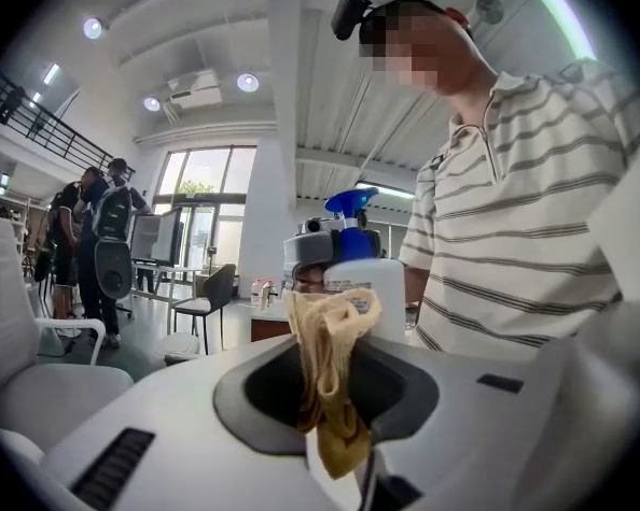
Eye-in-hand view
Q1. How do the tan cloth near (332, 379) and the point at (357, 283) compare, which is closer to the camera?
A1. the tan cloth near (332, 379)

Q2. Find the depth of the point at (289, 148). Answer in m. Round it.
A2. 1.87 metres

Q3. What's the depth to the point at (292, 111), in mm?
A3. 1284 millimetres

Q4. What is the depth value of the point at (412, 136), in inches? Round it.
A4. 69 inches

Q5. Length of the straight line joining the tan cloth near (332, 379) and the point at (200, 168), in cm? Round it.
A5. 598 centimetres

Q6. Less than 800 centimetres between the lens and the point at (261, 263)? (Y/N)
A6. Y

